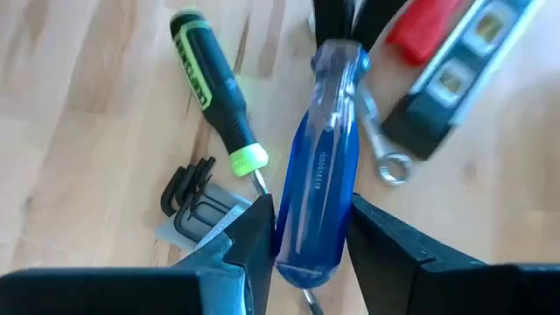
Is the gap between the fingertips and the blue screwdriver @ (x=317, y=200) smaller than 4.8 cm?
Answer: Yes
